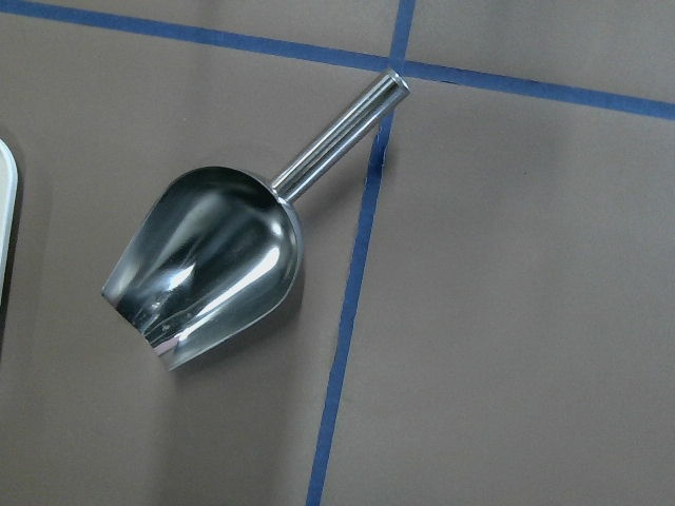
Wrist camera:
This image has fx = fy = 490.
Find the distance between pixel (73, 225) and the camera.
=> Approx. 31.6 cm
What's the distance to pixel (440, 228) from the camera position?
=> Approx. 30.5 cm
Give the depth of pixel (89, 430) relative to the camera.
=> Approx. 32.8 cm
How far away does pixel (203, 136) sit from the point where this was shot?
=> Approx. 30.7 cm
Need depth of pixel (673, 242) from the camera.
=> Approx. 29.8 cm
